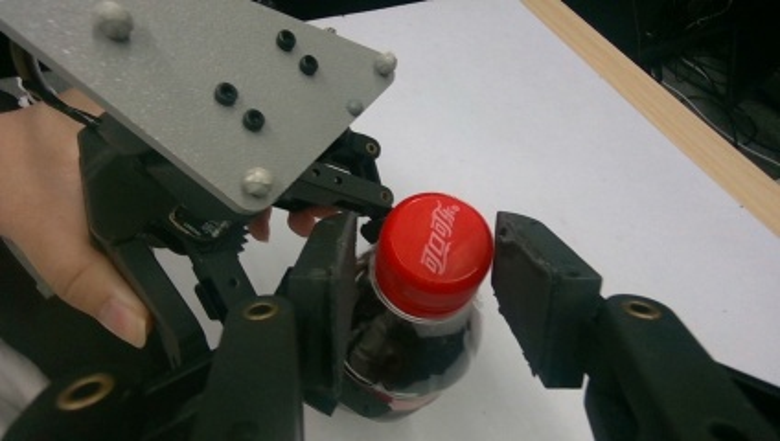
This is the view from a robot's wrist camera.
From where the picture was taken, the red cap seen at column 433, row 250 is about 4 inches away.
